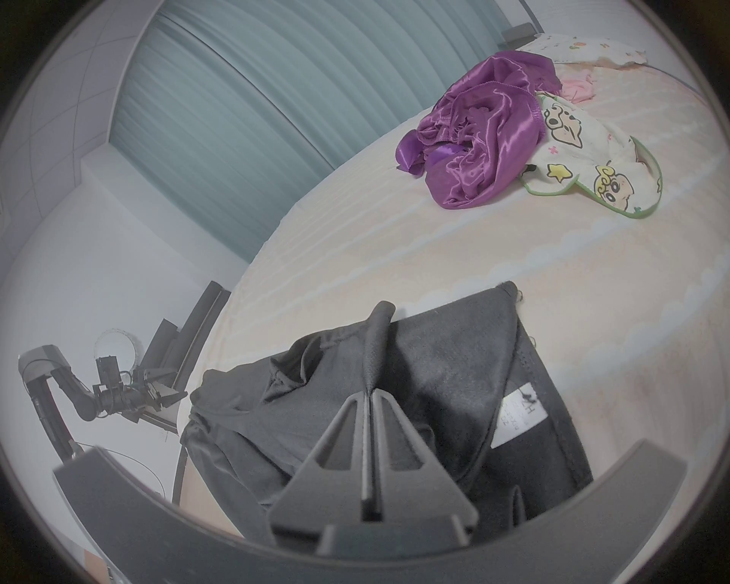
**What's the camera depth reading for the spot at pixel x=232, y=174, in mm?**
1403mm

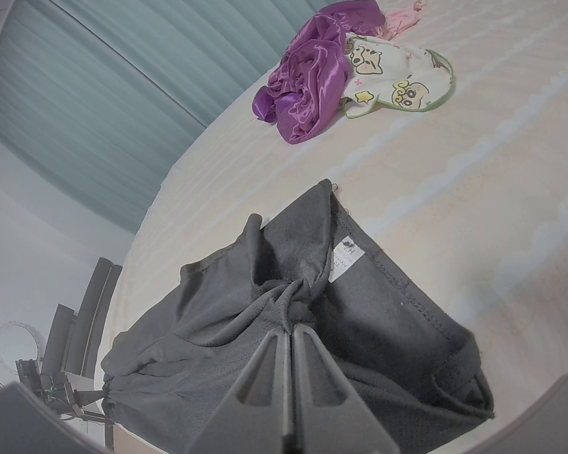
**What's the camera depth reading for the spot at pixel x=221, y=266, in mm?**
209mm

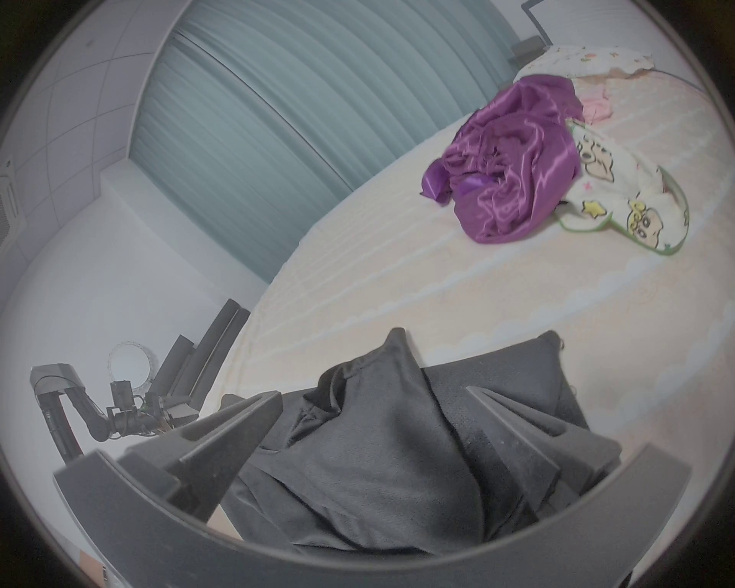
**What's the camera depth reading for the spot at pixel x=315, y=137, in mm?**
1204mm

